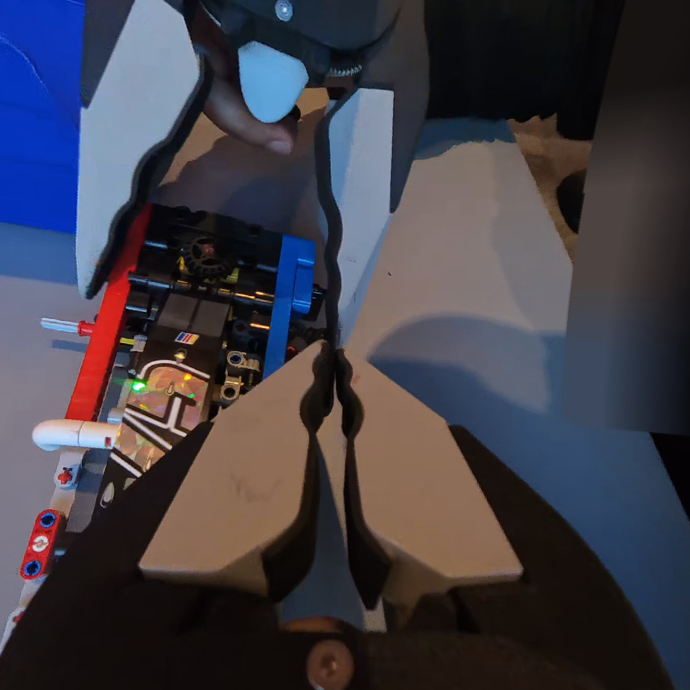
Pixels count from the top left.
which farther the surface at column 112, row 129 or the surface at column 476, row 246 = surface at column 476, row 246
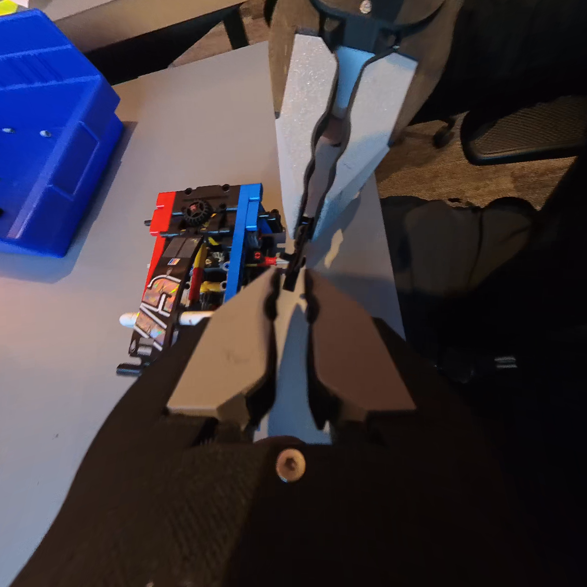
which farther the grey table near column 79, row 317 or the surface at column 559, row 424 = grey table near column 79, row 317
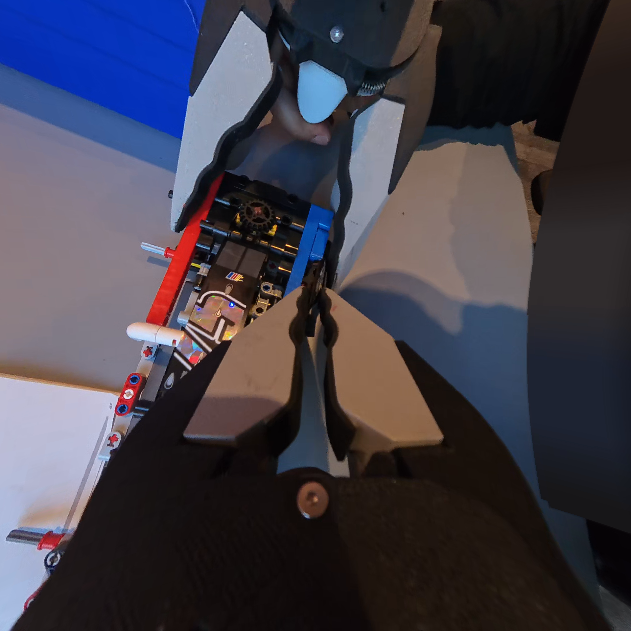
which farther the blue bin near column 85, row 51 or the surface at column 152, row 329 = blue bin near column 85, row 51
